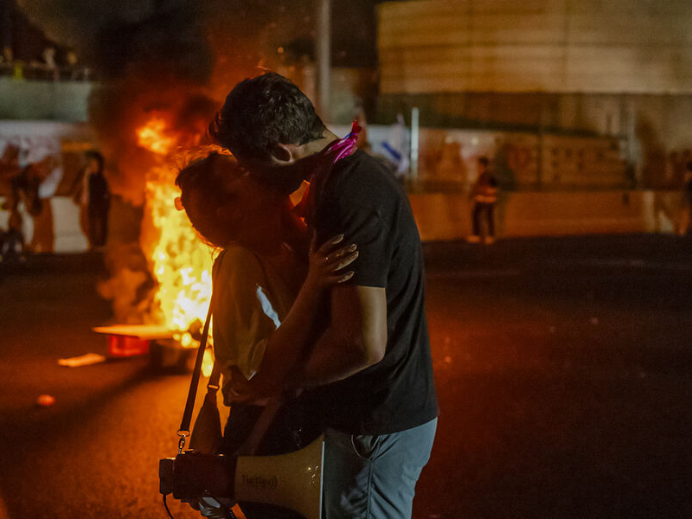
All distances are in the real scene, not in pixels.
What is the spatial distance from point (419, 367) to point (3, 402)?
4.64 m

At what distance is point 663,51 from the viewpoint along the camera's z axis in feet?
104

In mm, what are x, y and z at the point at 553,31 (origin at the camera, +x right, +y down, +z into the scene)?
(7825, -8611, 31261)

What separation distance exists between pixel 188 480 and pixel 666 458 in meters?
3.68

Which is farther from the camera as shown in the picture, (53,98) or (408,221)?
(53,98)

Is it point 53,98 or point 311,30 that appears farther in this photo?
point 53,98

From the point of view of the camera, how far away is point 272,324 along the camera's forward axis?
6.87ft

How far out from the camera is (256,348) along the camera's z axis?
2.07 meters

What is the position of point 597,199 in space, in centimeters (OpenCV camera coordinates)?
(601, -144, 1981)

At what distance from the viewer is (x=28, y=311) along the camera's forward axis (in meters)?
9.28

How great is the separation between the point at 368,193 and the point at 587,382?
514 cm

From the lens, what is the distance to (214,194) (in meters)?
2.24

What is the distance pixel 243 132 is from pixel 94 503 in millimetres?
2834

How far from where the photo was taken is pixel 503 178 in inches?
977

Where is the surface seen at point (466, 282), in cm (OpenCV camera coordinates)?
(173, 33, 1185)

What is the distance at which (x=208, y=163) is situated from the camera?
2.26m

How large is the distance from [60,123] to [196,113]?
15.3 m

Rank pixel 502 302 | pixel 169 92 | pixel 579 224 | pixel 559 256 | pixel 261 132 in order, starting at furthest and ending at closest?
pixel 579 224 → pixel 559 256 → pixel 502 302 → pixel 169 92 → pixel 261 132

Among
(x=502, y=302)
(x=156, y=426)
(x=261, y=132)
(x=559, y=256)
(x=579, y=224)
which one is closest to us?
(x=261, y=132)

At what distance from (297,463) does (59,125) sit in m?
19.9

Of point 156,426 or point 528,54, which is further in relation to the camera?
point 528,54

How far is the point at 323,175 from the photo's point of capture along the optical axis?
201cm

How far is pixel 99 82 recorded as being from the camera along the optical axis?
7735 millimetres
